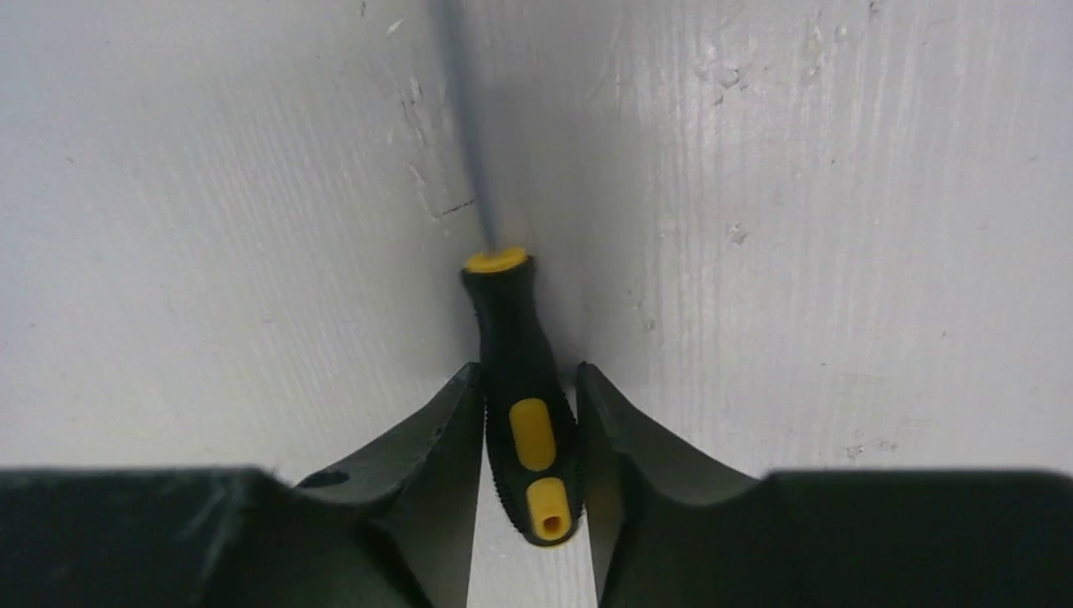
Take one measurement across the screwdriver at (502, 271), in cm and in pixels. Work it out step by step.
Real span ≈ 1.9 cm
Edge pixels: (462, 278), (535, 267)
Span in the image = sqrt((535 - 462)^2 + (278 - 267)^2) = 74 px
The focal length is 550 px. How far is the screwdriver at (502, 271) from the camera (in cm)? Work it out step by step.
Depth = focal length * real span / span in the image = 550 * 1.9 / 74 = 14.1 cm
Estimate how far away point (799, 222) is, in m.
0.132
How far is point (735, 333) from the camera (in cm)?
14.6
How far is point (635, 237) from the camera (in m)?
0.135
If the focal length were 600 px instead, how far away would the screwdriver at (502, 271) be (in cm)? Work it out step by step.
Depth = focal length * real span / span in the image = 600 * 1.9 / 74 = 15.4 cm
